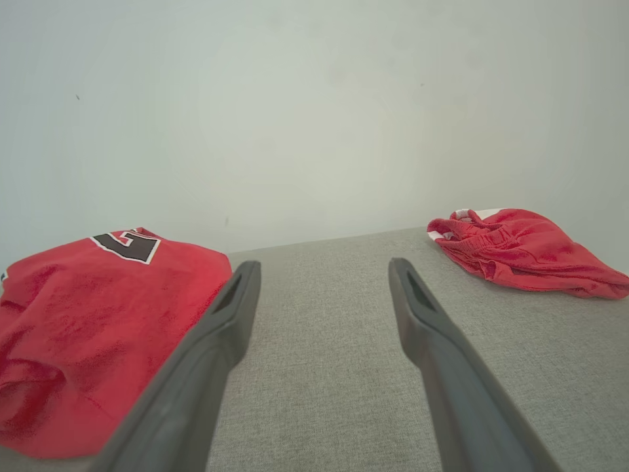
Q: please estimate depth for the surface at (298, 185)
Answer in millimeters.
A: 610 mm
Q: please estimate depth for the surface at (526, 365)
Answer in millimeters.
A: 220 mm
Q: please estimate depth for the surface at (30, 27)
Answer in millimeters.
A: 518 mm
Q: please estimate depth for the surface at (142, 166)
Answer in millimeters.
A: 590 mm
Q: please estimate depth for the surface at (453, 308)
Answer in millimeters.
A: 286 mm
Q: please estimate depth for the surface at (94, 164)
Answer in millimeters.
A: 587 mm
